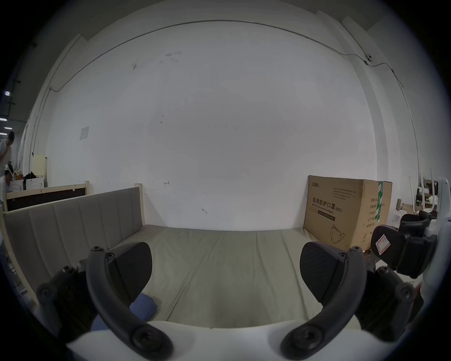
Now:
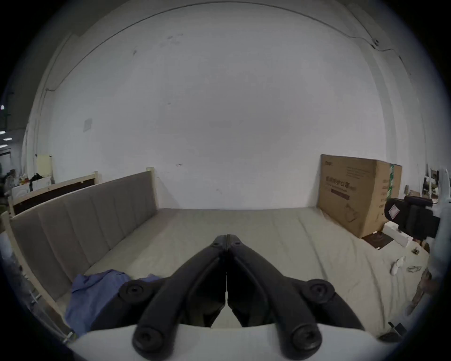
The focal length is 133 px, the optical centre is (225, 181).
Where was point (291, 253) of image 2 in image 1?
[270, 276]
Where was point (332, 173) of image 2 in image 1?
[318, 195]
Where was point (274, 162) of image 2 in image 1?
[259, 184]
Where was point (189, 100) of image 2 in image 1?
[180, 120]
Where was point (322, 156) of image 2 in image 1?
[309, 177]
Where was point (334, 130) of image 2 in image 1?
[322, 151]
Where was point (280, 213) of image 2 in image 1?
[265, 234]
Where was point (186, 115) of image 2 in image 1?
[176, 135]
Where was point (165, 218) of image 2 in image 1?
[149, 235]
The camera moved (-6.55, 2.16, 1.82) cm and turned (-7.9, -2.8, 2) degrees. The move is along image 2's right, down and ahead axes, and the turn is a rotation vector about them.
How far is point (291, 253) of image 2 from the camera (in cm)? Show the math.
In image 1: (270, 276)
Lens distortion: too large to triangulate
Depth ≈ 53.5 cm
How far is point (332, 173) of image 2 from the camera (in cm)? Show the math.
In image 1: (318, 195)
Lens distortion: too large to triangulate
Depth ≈ 86.3 cm
